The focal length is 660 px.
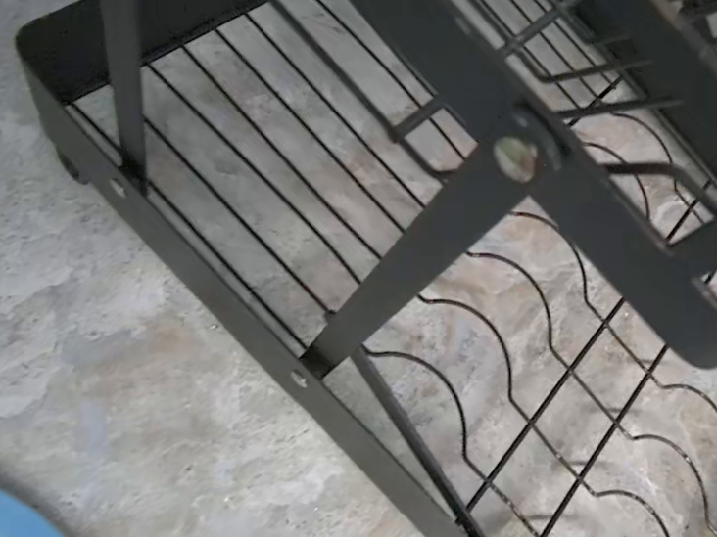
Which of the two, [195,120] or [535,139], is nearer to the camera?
[535,139]

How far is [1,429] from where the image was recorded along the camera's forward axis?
12.20 inches

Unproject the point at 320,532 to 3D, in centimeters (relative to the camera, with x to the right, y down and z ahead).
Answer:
(-1.2, 10.8, 31.3)

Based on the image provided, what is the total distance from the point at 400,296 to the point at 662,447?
0.245 meters

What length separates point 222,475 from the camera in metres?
0.315

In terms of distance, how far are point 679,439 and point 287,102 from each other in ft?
0.903

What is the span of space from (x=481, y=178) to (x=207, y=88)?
0.864ft

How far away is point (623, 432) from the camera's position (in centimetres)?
33.7

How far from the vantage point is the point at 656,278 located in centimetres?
10.5

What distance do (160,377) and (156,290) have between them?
1.42 inches

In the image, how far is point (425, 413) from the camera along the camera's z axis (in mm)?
331

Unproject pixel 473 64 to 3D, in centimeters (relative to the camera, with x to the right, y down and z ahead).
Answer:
(1.8, -3.1, 10.5)

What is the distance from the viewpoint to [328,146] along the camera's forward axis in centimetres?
36.2

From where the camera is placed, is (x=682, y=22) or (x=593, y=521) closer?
(x=682, y=22)

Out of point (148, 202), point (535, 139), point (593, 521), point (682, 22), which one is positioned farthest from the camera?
point (593, 521)

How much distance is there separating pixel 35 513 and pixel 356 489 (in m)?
0.115

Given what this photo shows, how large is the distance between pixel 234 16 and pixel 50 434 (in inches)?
7.67

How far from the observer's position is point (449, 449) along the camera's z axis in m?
0.327

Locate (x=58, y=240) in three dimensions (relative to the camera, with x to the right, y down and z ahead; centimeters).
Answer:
(-11.7, -1.2, 33.4)

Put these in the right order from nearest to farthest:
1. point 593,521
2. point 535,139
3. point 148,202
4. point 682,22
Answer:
point 682,22 < point 535,139 < point 148,202 < point 593,521

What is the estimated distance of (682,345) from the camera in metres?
0.110

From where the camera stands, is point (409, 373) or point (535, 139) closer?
point (535, 139)

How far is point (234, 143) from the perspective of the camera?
353 millimetres
